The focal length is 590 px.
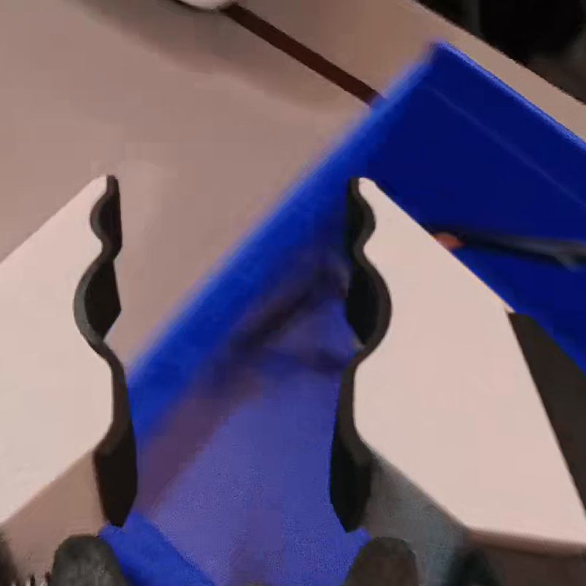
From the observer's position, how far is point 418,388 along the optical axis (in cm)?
8.2

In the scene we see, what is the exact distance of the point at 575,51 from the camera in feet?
7.239

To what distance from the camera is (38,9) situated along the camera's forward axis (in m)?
0.351

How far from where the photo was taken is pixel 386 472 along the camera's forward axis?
0.072 m

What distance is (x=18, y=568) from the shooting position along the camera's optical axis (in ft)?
0.216

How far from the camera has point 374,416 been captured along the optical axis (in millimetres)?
78

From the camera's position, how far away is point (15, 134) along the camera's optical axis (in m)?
0.305

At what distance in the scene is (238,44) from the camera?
41.3 cm

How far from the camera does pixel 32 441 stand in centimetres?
7.0

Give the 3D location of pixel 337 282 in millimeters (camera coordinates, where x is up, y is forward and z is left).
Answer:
(8, 349, -25)
